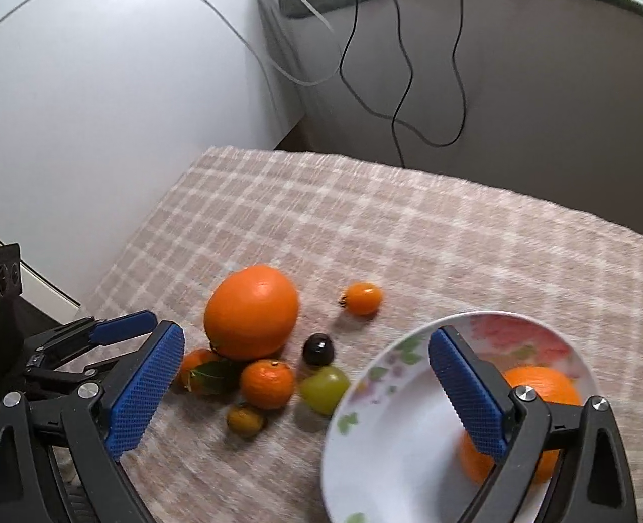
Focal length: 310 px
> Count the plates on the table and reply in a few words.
One plate
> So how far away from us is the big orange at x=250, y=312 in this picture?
20.3 centimetres
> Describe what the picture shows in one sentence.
A gripper with blue padded fingers reaches over a checked tablecloth holding a group of orange, green and dark fruits and a flowered white plate with orange fruit on it.
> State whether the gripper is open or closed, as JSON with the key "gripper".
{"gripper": "open"}
